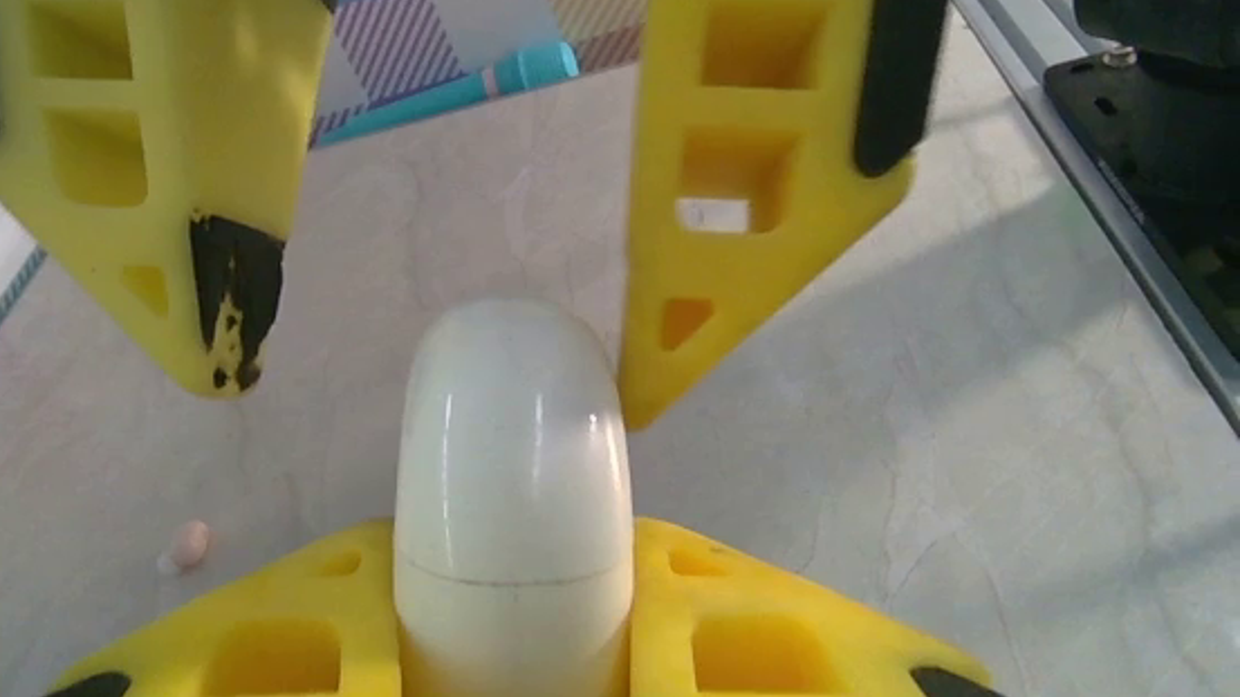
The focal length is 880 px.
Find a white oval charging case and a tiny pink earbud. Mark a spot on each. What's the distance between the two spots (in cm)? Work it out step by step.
White oval charging case: pixel (507, 491), depth: about 6.5 cm
Tiny pink earbud: pixel (187, 547), depth: about 42.0 cm
Difference across the image: about 20.0 cm
Depth difference = 42.0 - 6.5 = 35.5 cm
Distance = sqrt(difference across the image^2 + depth difference^2) = sqrt(20.0^2 + 35.5^2) = 40.7 cm
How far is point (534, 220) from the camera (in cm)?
53.2
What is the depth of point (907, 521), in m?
0.321
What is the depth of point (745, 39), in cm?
8.3
